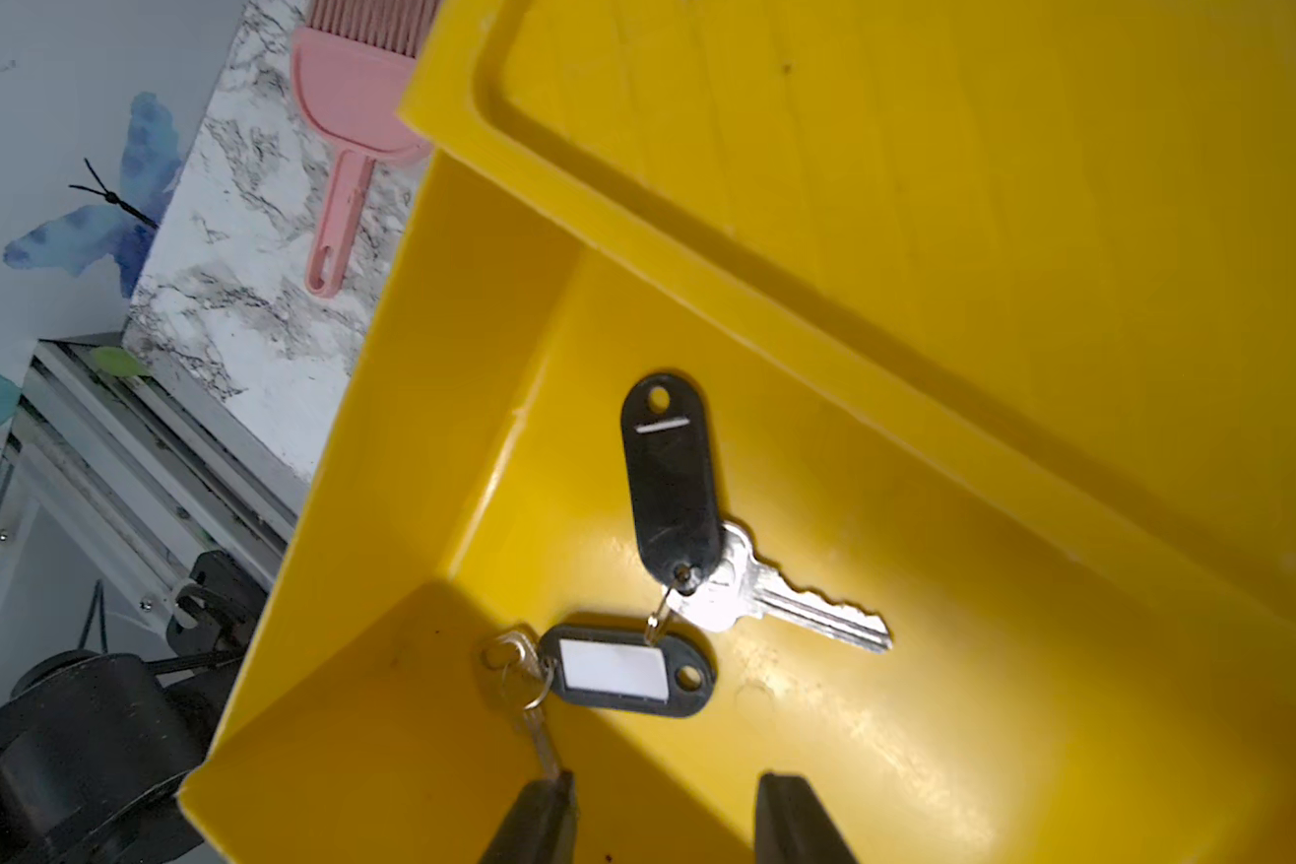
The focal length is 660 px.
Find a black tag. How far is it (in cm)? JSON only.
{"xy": [665, 419], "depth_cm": 15.9}
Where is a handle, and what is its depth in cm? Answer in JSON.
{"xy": [350, 176], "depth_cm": 37.5}
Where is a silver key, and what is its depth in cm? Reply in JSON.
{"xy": [744, 591], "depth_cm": 15.7}
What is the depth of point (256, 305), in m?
0.406
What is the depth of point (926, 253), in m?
0.079
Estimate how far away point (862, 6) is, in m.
0.080
